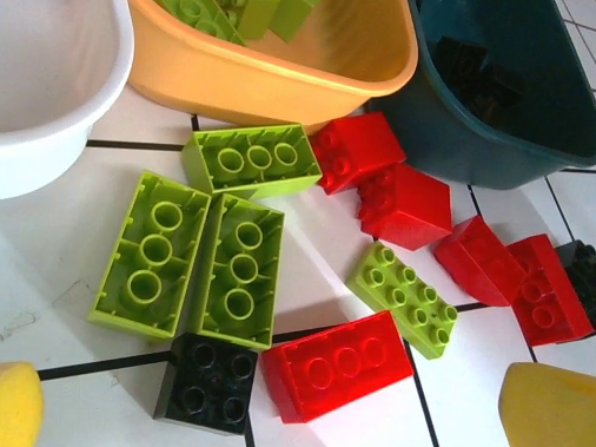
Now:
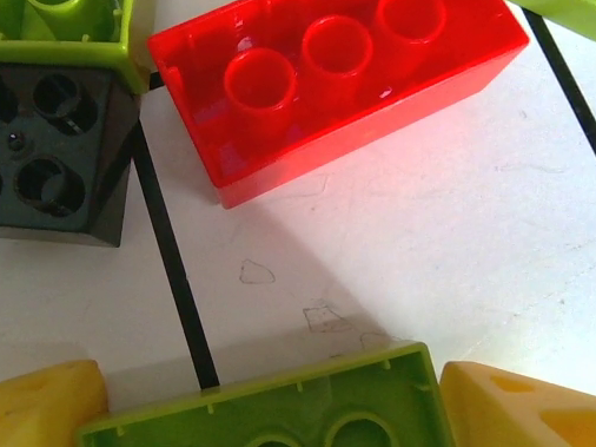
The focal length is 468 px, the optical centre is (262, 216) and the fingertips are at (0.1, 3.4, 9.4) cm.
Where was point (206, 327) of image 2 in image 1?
out of view
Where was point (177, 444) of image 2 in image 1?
out of view
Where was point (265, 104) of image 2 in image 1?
[321, 385]
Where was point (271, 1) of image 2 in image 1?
[326, 336]
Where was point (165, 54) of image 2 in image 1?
[287, 354]
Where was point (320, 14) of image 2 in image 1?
[343, 345]
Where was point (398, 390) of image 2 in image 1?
out of view
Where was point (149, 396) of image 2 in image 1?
out of view
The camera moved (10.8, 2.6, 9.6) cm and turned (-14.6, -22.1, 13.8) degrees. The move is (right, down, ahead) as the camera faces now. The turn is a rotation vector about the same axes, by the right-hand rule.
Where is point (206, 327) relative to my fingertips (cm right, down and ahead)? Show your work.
Match in image 1: out of view, so can't triangulate
Estimated depth ≈ 9.7 cm
Right of the camera = (x − centre x) × depth / focal length = (206 − 262) × 9.7 / 468 = -1.2 cm
Down from the camera = (y − centre y) × depth / focal length = (327 − 216) × 9.7 / 468 = 2.3 cm
From the fingertips = (right, down, depth) − fingertips = (-1.2, 2.3, 9.7) − (0.1, 3.4, 9.4) = (-1.3, -1.1, 0.3) cm
Between the fingers? maybe
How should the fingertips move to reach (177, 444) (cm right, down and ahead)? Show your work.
Match in image 1: out of view, so can't triangulate
Estimated depth ≈ 8.4 cm
Right of the camera = (x − centre x) × depth / focal length = (177 − 262) × 8.4 / 468 = -1.5 cm
Down from the camera = (y − centre y) × depth / focal length = (444 − 216) × 8.4 / 468 = 4.1 cm
From the fingertips = (right, down, depth) − fingertips = (-1.5, 4.1, 8.4) − (0.1, 3.4, 9.4) = (-1.6, 0.7, -1.0) cm
Between the fingers? yes
